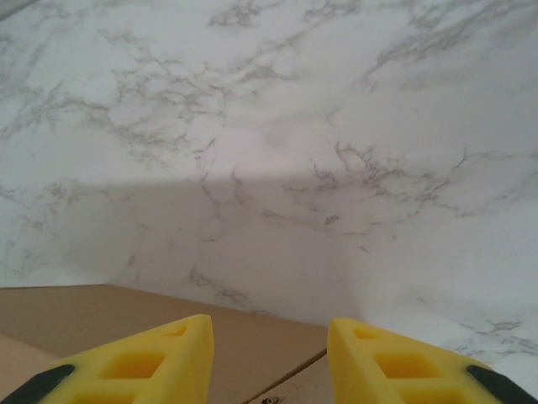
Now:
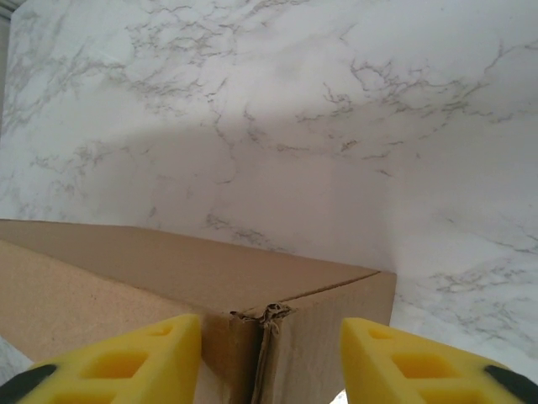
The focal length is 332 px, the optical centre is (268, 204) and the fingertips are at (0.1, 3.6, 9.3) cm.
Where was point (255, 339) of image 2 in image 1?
out of view
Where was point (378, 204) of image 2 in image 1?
[357, 277]
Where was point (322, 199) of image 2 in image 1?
[305, 267]
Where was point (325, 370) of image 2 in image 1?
out of view
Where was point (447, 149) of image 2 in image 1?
[419, 235]
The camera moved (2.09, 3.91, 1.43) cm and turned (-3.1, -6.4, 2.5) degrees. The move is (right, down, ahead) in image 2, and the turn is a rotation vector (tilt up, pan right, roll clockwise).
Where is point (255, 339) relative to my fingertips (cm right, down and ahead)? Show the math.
In image 1: out of view, so can't triangulate
Estimated depth ≈ 9.3 cm
Right of the camera = (x - centre x) × depth / focal length = (255 - 268) × 9.3 / 332 = -0.4 cm
Down from the camera = (y - centre y) × depth / focal length = (339 - 204) × 9.3 / 332 = 3.8 cm
From the fingertips = (right, down, depth) - fingertips = (-0.4, 3.8, 9.3) - (0.1, 3.6, 9.3) = (-0.5, 0.2, 0.0) cm
If I closed now, would that point be between the fingertips? yes
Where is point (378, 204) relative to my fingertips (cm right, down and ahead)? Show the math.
In image 1: (357, 277)
Lens distortion: small
Corrected for the turn = (357, 277) rotated by (3.1, 6.4, -2.5) degrees = (400, 256)
Shift in y = 256 - 204 = 52 px
Pixels from centre = 256 - 204 = 52 px
Depth = (focal length × move down - pixels from centre × move ahead) / shift = (332 × 3.91 - 52 × 1.43) / 52 = (1298.12 - 74.36) / 52 = 1223.76 / 52 = 23.5 cm
Right of the camera = (x - centre x) × depth / focal length = (378 - 268) × 23.5 / 332 = 7.8 cm
Down from the camera = (y - centre y) × depth / focal length = (204 - 204) × 23.5 / 332 = 0.0 cm
From the fingertips = (right, down, depth) - fingertips = (7.8, 0.0, 23.5) - (0.1, 3.6, 9.3) = (7.7, -3.6, 14.2) cm
If I closed now, would that point be between the fingertips? no
